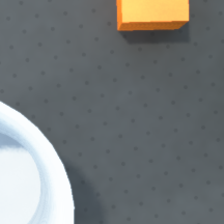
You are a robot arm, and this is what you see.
The 3D distance between the surface at (97, 139) and the surface at (34, 184) comes to 3.9 centimetres.
The surface at (34, 184) is at a depth of 32.7 centimetres.
The real-world distance between the surface at (82, 72) and the surface at (120, 148) is approximately 4.4 centimetres.
In camera coordinates, the surface at (120, 148) has a depth of 33.4 centimetres.
In this image, the depth of the surface at (82, 72) is roughly 33.3 centimetres.
